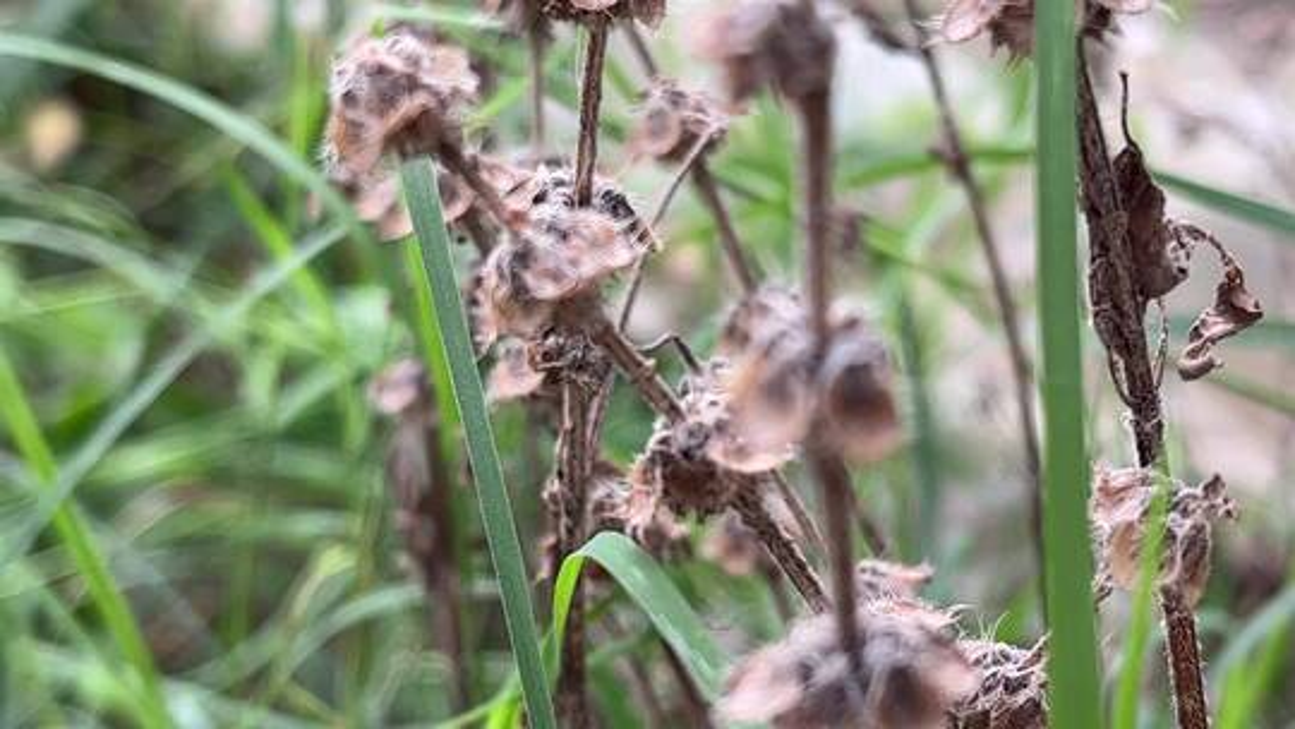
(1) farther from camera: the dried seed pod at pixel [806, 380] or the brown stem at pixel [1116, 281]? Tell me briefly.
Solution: I'd go with the brown stem.
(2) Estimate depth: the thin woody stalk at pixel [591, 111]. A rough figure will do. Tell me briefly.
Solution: It's about 0.32 metres away.
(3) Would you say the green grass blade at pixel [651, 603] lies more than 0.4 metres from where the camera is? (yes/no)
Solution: no
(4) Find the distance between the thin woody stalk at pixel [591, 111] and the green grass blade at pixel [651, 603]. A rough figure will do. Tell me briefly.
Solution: Around 0.05 metres.
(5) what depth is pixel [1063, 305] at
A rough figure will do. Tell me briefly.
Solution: Around 0.26 metres.
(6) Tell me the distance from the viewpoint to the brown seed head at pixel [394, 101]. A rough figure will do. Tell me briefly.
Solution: Depth: 0.30 metres.
